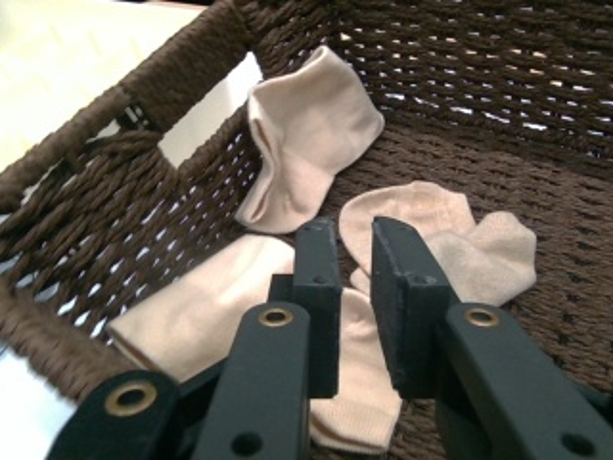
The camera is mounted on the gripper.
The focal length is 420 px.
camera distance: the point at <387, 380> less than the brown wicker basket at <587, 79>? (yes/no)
yes
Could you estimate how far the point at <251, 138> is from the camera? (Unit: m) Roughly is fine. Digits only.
0.24
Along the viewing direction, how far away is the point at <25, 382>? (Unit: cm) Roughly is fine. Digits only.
23
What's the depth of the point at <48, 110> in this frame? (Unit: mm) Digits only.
355
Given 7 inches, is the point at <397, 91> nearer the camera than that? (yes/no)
no
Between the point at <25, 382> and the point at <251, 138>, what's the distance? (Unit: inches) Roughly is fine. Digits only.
7
